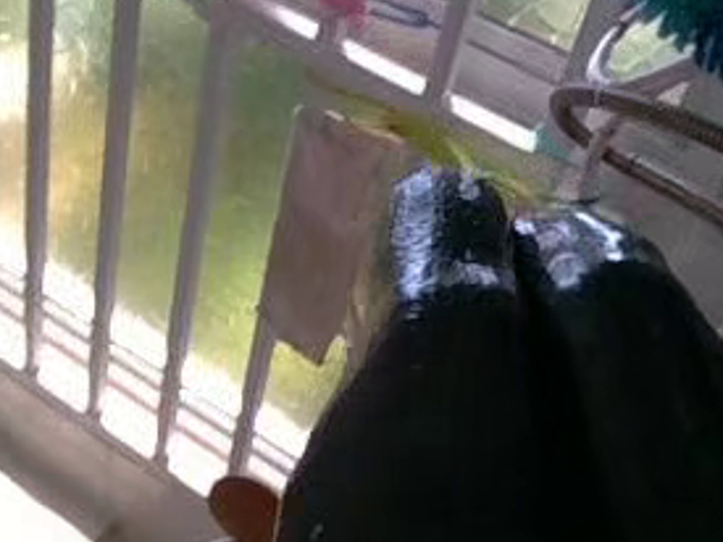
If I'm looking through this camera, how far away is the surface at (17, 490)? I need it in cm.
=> about 131.9 centimeters
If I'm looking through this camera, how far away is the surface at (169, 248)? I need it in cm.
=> about 108.9 centimeters
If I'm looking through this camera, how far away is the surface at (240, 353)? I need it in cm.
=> about 111.1 centimeters
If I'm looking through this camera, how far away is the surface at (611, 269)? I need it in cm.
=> about 7.2 centimeters
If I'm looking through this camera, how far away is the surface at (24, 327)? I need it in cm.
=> about 126.3 centimeters
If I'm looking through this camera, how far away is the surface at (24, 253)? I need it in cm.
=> about 121.4 centimeters
